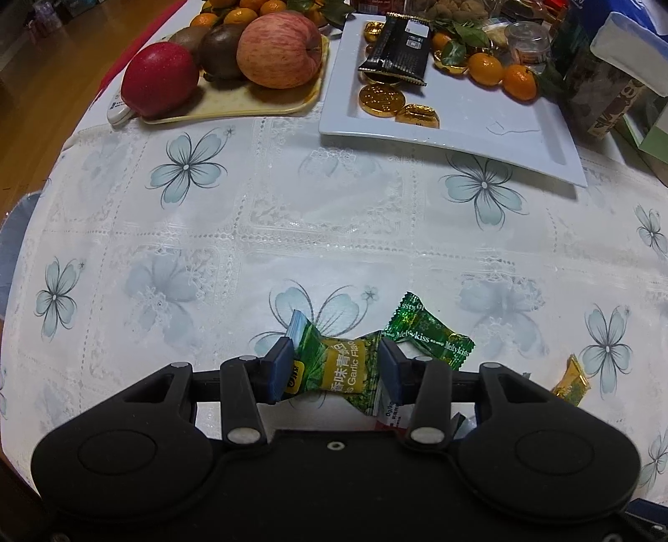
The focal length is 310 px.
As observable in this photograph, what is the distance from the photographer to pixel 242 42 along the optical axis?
0.676 feet

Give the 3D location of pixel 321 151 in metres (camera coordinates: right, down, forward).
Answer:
(-0.013, -0.096, 0.237)

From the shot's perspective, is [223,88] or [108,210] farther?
[223,88]

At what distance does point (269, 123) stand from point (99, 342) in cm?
23.5

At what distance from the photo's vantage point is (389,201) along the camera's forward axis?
8.83 inches

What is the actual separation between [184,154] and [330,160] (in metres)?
0.133

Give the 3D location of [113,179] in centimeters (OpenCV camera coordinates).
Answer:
(-21.8, -9.0, 23.7)

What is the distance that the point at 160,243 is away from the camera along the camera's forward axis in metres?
0.216

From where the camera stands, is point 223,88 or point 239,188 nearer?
point 239,188

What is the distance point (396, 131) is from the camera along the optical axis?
22.3cm

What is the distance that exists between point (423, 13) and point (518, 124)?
19.8 centimetres

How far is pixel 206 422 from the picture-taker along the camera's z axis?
0.176 meters

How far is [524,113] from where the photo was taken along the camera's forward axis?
0.839 ft

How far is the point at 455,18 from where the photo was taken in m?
0.269

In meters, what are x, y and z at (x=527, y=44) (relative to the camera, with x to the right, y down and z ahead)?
(0.208, -0.249, 0.223)

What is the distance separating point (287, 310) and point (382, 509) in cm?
16.6

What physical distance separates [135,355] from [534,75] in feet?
1.495

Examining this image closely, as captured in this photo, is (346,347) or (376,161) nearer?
(346,347)

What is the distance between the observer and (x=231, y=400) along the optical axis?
7.6 cm

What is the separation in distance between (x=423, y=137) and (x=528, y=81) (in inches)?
6.55

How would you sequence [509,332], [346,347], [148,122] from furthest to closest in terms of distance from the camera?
[148,122], [509,332], [346,347]

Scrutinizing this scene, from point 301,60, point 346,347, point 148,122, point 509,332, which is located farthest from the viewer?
point 148,122

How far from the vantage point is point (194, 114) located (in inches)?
9.73
